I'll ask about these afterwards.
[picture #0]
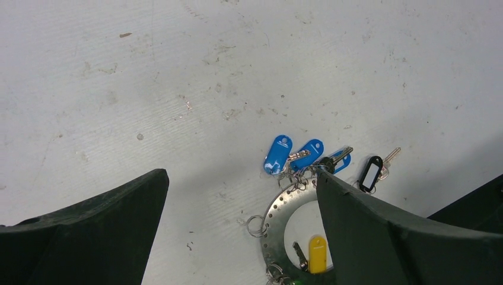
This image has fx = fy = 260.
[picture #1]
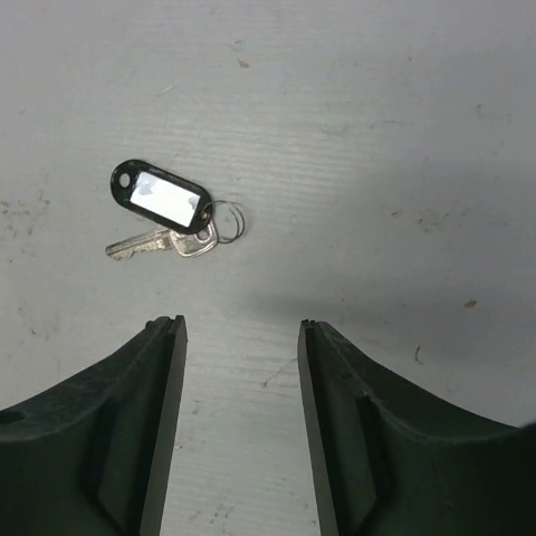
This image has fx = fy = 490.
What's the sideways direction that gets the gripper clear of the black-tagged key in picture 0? left
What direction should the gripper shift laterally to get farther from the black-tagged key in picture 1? right
